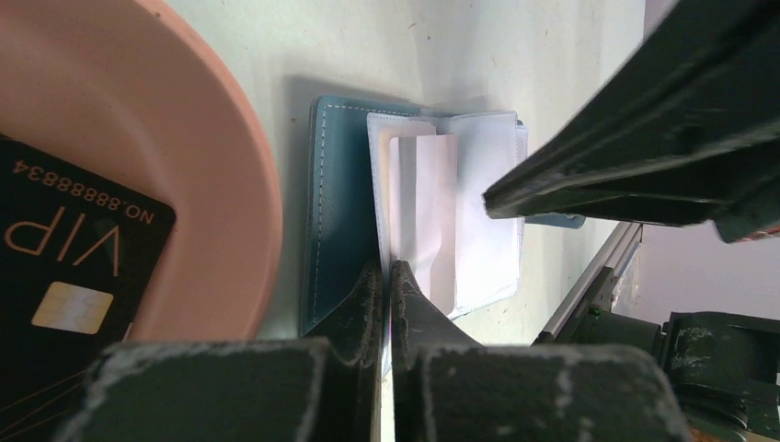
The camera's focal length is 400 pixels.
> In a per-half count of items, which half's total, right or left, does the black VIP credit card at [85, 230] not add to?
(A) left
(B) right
(B)
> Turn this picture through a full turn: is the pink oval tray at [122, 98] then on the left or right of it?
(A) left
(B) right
(A)
